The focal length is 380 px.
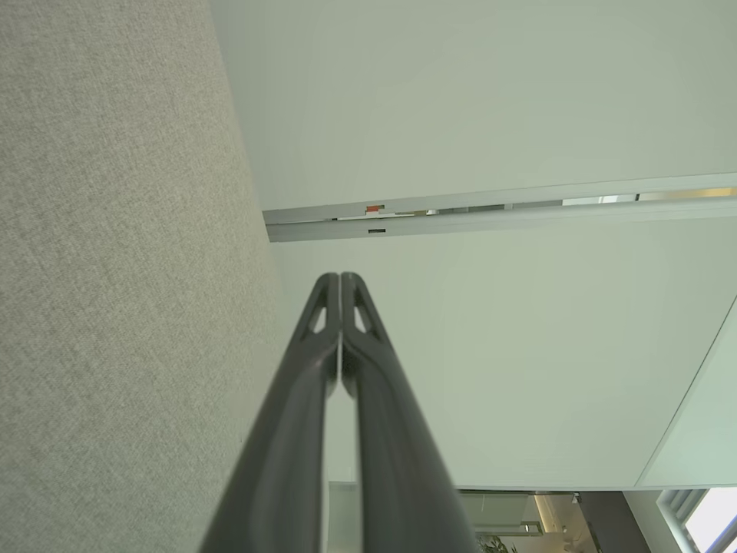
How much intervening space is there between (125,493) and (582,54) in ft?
2.500

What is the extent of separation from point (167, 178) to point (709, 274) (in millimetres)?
986

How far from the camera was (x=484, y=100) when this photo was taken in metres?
0.611

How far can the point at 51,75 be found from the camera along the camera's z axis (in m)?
0.149

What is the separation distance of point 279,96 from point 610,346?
2.859 ft

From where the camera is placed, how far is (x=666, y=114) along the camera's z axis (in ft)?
2.100

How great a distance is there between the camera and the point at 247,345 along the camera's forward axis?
34.9cm

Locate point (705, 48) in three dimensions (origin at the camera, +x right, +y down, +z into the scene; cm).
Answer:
(52.1, -35.3, 58.6)

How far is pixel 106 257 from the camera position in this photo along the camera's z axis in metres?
0.179

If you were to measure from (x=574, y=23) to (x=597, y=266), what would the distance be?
17.36 inches

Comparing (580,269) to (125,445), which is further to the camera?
(580,269)

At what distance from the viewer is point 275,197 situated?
2.341ft

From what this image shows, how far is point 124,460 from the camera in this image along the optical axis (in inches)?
7.38

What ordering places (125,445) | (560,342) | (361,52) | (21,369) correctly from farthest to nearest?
(560,342), (361,52), (125,445), (21,369)

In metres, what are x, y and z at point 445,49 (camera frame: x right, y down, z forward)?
(0.120, -0.349, 0.572)

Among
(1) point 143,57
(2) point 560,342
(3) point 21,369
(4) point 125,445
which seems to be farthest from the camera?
(2) point 560,342

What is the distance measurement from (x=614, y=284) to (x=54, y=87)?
0.917 m

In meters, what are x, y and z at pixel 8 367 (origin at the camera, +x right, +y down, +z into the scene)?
(-0.141, 0.036, 0.130)

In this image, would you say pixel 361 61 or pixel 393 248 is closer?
pixel 361 61

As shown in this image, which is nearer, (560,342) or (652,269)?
(652,269)

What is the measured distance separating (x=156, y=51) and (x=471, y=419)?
1.023 m

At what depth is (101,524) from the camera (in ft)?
0.563

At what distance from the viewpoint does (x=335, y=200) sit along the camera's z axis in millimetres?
715
